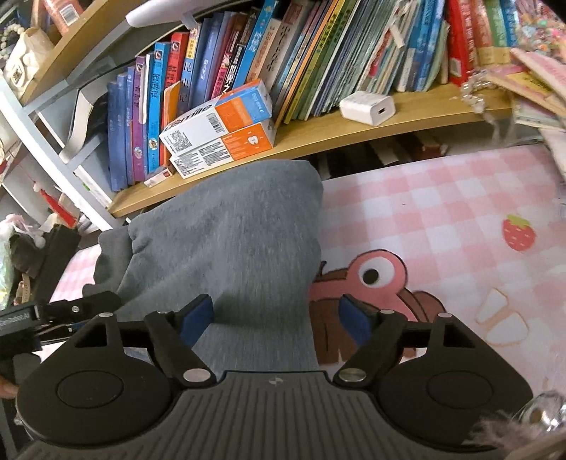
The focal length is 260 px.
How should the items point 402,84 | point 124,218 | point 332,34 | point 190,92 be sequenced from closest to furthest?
point 332,34, point 402,84, point 190,92, point 124,218

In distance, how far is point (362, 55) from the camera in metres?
0.26

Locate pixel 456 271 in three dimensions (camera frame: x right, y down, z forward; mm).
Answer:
(141, 28, 168)

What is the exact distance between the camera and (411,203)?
0.747 feet

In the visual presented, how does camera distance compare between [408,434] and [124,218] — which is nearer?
[408,434]

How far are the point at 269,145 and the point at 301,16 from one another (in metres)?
0.17

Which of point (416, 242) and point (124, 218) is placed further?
point (124, 218)

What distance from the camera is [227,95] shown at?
0.29 meters

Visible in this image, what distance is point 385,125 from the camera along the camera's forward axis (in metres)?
0.26

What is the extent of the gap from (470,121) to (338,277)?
0.804ft

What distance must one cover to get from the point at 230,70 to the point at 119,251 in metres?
0.25

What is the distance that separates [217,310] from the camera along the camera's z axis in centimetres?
13.2

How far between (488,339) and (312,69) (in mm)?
330

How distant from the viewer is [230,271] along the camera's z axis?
0.475ft

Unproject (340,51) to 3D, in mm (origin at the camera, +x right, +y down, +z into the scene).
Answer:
(80, -224, 257)

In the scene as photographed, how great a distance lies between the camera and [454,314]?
15.0cm

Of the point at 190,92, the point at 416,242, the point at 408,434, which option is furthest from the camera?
the point at 190,92

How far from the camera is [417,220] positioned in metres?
0.21

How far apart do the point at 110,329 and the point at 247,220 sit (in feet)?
0.38

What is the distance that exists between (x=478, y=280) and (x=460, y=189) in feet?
0.34

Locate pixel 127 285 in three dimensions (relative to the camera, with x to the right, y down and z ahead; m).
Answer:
(-0.115, 0.038, 0.181)

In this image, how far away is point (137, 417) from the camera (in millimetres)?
39

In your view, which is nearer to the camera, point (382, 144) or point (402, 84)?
point (402, 84)
